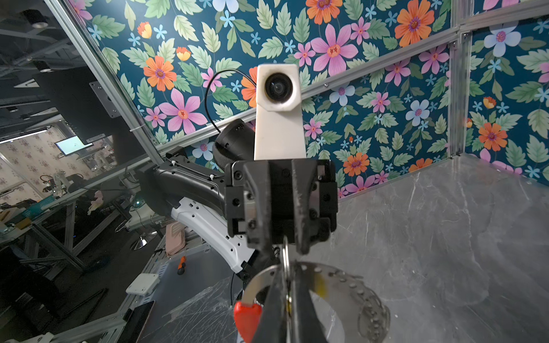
How far is it from the surface at x=425, y=329 over to the surface at x=401, y=241? Tell me briefly.

188 millimetres

what is distance of the surface at x=425, y=329 to the camera
Tell me briefly.

Approximately 354 millimetres.

What is the distance between the camera and the surface at x=405, y=158? Tell me briefly.

768 millimetres, roughly.

The surface at x=503, y=273 — depth? Tell me briefly.

Approximately 380 millimetres.

